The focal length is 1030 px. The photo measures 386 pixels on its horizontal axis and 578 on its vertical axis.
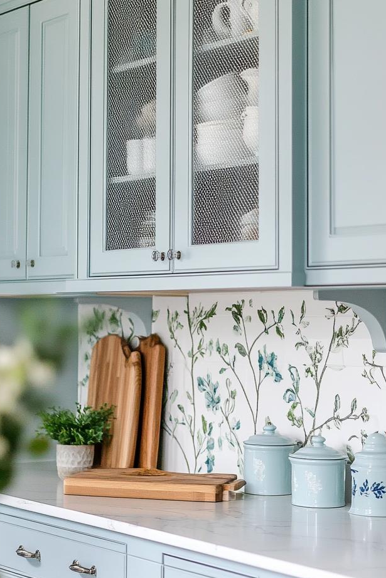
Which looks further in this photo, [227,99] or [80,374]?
[80,374]

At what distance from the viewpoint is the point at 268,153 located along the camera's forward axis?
2.33m

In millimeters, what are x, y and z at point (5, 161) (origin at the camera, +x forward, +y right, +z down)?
(3315, -603, -412)

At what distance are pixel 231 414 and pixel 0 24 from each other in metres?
1.47

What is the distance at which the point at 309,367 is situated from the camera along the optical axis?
273 cm

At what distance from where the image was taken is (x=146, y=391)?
10.5ft

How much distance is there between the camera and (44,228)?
3148 mm

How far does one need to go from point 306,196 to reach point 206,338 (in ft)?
2.83

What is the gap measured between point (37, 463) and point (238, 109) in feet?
5.27

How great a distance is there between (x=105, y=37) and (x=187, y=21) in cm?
35

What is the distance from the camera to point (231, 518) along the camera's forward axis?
2.38 metres

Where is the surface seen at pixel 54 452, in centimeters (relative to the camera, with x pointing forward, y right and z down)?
(364, -49, 58)

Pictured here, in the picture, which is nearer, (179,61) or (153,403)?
(179,61)

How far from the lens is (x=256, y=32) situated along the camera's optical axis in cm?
239

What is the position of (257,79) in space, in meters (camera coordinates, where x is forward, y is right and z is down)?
(2.38, 0.15, -0.49)

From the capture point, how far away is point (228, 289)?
2454 mm

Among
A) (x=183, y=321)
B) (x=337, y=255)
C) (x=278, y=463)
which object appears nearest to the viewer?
(x=337, y=255)

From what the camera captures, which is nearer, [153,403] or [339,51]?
[339,51]

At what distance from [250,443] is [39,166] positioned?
3.63 feet

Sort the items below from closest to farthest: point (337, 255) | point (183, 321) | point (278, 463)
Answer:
point (337, 255)
point (278, 463)
point (183, 321)

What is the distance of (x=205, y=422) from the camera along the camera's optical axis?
10.0ft

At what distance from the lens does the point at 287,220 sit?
2283mm

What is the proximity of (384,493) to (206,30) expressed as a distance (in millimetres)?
1183
